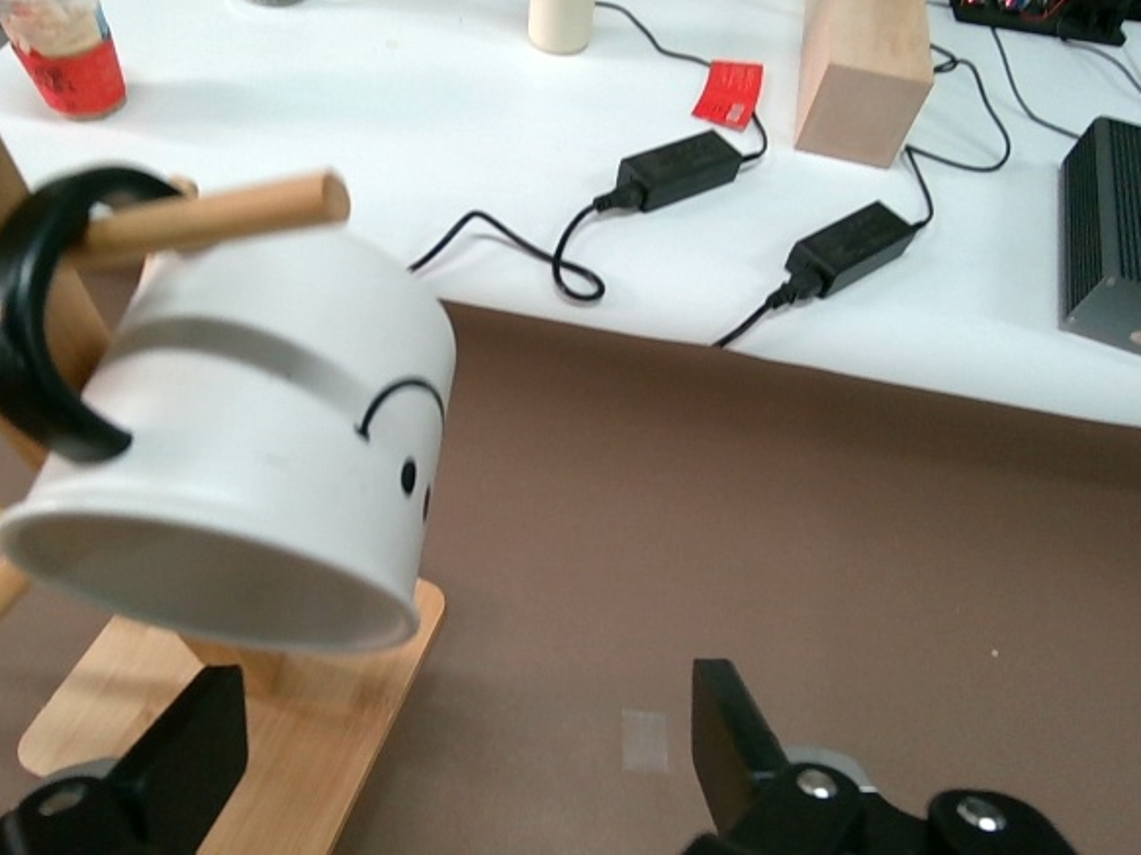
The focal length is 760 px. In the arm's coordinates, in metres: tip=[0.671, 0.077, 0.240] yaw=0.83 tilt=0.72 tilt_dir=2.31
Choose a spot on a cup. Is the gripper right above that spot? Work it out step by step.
Cup: at (263, 445)
Where the gripper would land: (466, 821)
Gap right in the picture ≈ -0.043 m
Gap up in the picture ≈ 0.037 m
Picture right, in the arm's axes = (cos(yaw), sin(yaw)) = (cos(0.83), sin(0.83)) = (0.675, 0.738)
Picture up, in the arm's axes = (-sin(yaw), cos(yaw)) = (-0.738, 0.675)
Move = gap right * picture right + gap up * picture up = -0.043 * (0.675, 0.738) + 0.037 * (-0.738, 0.675) = (-0.056, -0.007) m
Goal = tip + move = (0.671, 0.077) + (-0.056, -0.007) = (0.615, 0.070) m
Length of the move = sqrt((-0.056)^2 + (-0.007)^2) = 0.056 m
Lined up (within 0.02 m)? 0.056 >= 0.02, so no
